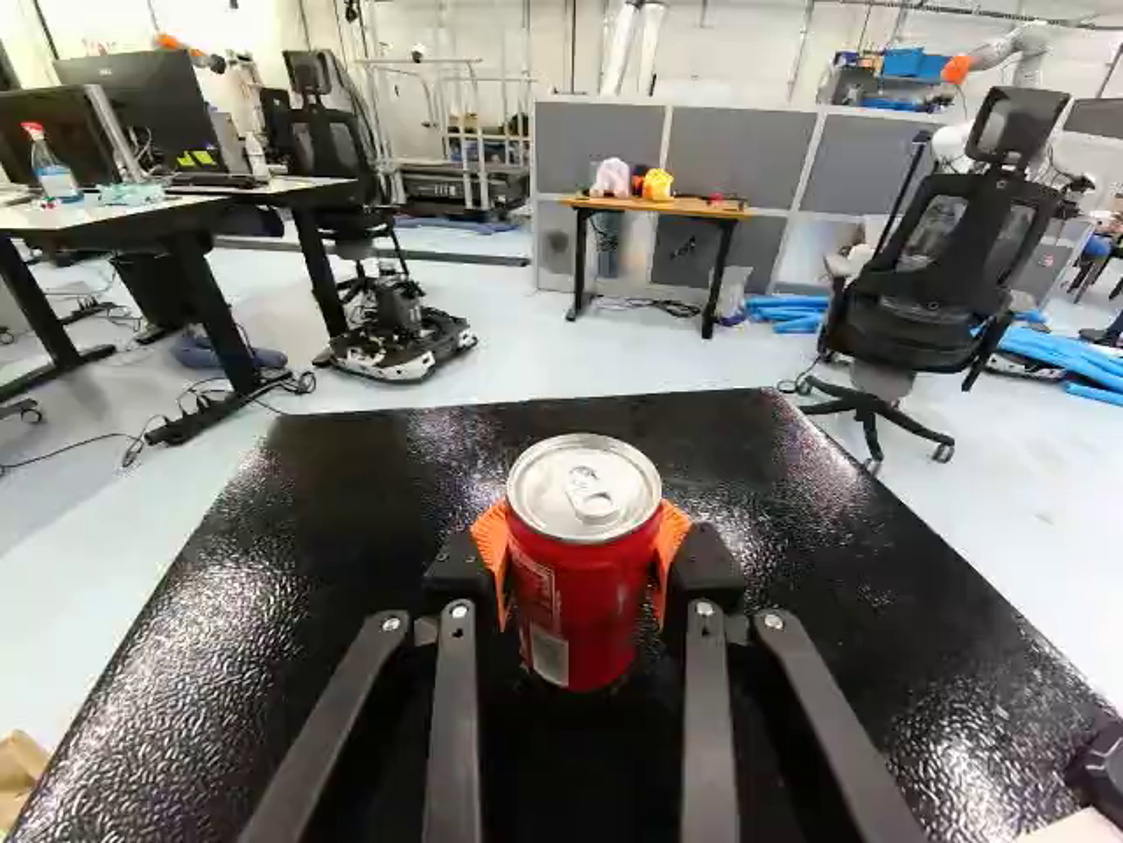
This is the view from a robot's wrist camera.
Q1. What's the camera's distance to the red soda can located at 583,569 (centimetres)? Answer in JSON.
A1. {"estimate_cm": 13.5}

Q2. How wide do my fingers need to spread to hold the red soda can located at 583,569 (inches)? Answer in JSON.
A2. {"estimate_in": 1.9}

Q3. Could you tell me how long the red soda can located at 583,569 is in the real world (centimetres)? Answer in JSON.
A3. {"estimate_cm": 11.0}

